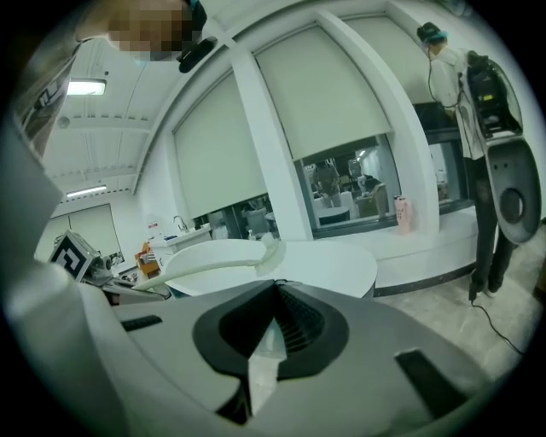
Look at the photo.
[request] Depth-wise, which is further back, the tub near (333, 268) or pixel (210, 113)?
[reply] Pixel (210, 113).
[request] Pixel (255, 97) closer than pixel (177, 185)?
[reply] Yes.
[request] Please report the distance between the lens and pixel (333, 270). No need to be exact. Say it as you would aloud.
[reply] Sixty-eight centimetres.
